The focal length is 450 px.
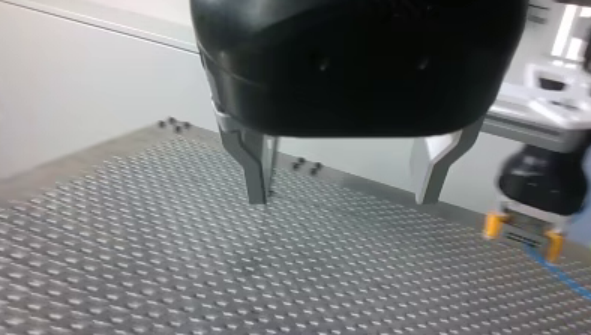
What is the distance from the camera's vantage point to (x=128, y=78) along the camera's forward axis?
4.478 ft

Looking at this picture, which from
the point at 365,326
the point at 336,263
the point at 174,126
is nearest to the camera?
the point at 365,326

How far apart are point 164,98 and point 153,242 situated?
0.950 meters

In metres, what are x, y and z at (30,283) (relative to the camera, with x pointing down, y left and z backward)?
(0.096, 0.219, -0.382)

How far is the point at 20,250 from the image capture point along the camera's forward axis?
1.366ft

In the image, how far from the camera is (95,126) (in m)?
1.472

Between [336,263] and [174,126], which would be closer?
[336,263]

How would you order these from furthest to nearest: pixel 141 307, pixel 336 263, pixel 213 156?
pixel 213 156
pixel 336 263
pixel 141 307

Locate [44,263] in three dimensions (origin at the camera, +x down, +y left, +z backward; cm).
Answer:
(8.5, 22.1, -40.7)

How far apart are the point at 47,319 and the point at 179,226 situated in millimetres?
172

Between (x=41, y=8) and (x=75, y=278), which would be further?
(x=41, y=8)

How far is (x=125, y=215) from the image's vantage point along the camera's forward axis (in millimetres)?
500

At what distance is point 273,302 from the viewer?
41.2 cm

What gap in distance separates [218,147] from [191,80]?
62.3 cm

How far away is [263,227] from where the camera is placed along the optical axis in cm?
52.9

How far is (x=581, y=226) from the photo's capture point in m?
0.757

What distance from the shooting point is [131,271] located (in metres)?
0.418

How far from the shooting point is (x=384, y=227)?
0.586 m

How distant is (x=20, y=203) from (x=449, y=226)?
1.709 feet

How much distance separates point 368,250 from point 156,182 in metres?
0.278

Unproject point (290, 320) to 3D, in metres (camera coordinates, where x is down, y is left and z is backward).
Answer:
(0.134, 0.005, -0.395)

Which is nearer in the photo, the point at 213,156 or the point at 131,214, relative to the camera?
the point at 131,214

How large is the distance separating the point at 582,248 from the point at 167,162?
0.600 m
